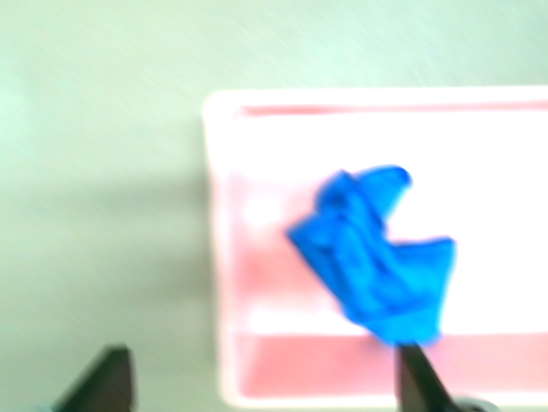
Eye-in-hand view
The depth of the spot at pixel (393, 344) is 41.6 cm.
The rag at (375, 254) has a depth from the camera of 39.5 cm.
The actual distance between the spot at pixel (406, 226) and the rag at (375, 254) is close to 4.8 cm.
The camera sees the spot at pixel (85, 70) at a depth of 41.2 cm.
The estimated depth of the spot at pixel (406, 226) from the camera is 41.9 cm.
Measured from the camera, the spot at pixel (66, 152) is 42.9 cm away.
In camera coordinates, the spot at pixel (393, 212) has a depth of 41.7 cm.
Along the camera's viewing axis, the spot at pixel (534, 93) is 30.9 cm out.
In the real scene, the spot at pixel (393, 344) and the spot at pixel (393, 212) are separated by 12.2 cm, point to point.
